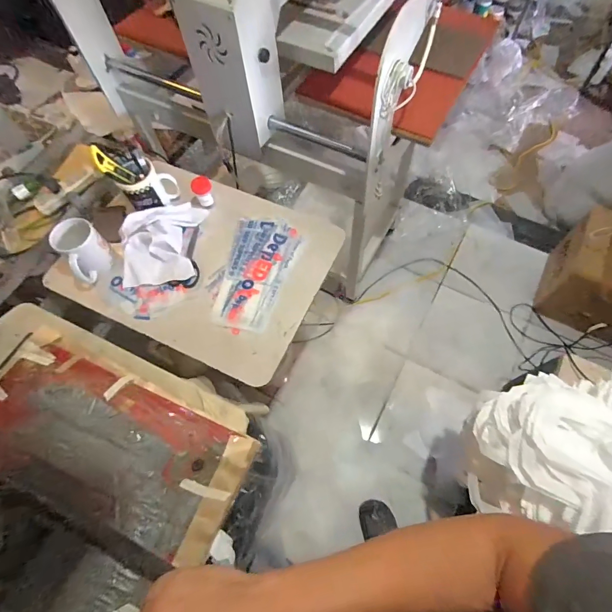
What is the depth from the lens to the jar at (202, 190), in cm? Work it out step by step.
Opposite edges: (200, 175), (204, 207)
Physical size parallel to the image plane ≈ 7.4 cm
Size in the image = sqrt((204 - 200)^2 + (207 - 175)^2) = 32 px
Focal length ≈ 370 px
Depth = focal length * physical size / size in the image = 370 * 7.4 / 32 = 85.6 cm
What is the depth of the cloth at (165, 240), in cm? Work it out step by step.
Opposite edges: (123, 221), (204, 221)
Physical size parallel to the image plane ≈ 17.7 cm
Size in the image = 204 - 123 = 81 px
Depth = focal length * physical size / size in the image = 370 * 17.7 / 81 = 80.9 cm
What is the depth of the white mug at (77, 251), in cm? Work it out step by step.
Opposite edges: (59, 221), (103, 274)
Physical size parallel to the image plane ≈ 14.0 cm
Size in the image = sqrt((103 - 59)^2 + (274 - 221)^2) = 69 px
Depth = focal length * physical size / size in the image = 370 * 14.0 / 69 = 75.1 cm
